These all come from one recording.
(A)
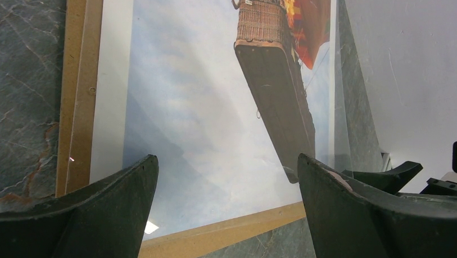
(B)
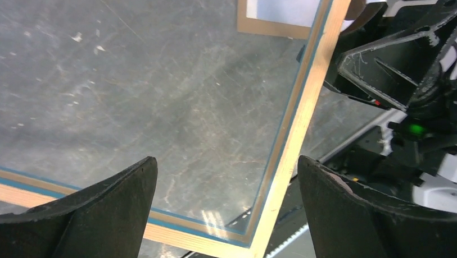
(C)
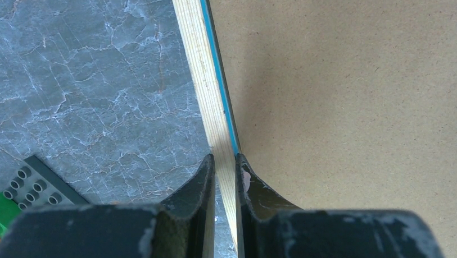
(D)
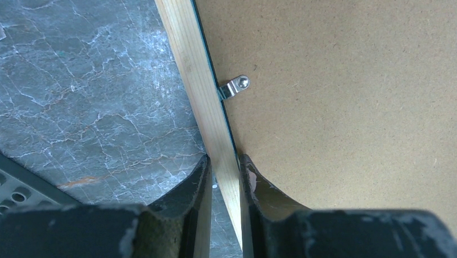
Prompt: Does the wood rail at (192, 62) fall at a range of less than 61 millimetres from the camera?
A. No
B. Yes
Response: A

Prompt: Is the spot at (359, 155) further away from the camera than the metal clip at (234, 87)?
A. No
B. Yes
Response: B

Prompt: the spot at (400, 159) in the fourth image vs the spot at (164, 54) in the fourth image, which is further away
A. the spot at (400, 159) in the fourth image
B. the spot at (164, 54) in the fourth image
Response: A

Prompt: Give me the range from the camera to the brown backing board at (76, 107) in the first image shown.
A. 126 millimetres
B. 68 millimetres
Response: A

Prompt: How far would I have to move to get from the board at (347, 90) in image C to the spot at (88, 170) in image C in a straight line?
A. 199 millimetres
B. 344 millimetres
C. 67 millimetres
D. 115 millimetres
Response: A

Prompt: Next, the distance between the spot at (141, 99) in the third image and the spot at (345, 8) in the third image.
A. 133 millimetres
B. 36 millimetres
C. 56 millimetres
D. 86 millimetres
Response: A

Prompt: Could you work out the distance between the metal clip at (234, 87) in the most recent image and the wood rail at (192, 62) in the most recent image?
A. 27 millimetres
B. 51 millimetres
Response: A

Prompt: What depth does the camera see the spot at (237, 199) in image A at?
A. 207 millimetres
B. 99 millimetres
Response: A

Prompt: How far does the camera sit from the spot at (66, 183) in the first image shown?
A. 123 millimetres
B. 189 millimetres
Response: A

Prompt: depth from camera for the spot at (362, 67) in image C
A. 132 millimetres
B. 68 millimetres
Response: A

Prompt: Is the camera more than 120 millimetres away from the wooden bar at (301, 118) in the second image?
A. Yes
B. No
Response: A

